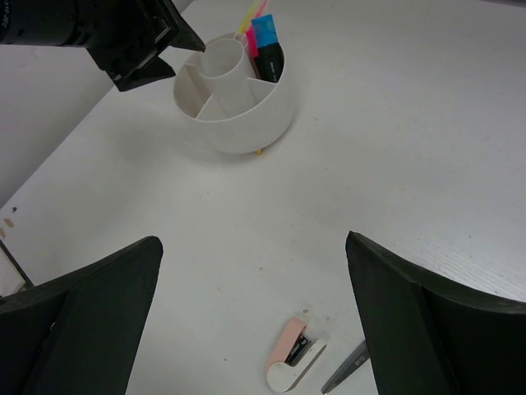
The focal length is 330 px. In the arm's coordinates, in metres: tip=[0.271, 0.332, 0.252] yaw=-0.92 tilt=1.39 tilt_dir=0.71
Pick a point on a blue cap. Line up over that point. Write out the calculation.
Blue cap: at (264, 25)
Going straight down, the gripper lands at: (321, 318)
Gap right in the picture ≈ -0.021 m
Gap up in the picture ≈ 0.310 m
Picture right, in the arm's axes = (cos(yaw), sin(yaw)) = (cos(-0.92), sin(-0.92)) = (0.606, -0.796)
Picture up, in the arm's axes = (-sin(yaw), cos(yaw)) = (0.796, 0.606)
Move = gap right * picture right + gap up * picture up = -0.021 * (0.606, -0.796) + 0.310 * (0.796, 0.606) = (0.234, 0.205) m
New position = tip + move = (0.271, 0.332) + (0.234, 0.205) = (0.505, 0.537) m
Distance to move = sqrt(0.234^2 + 0.205^2) = 0.311 m
Lined up to begin with (within 0.02 m)? 0.311 >= 0.02, so no
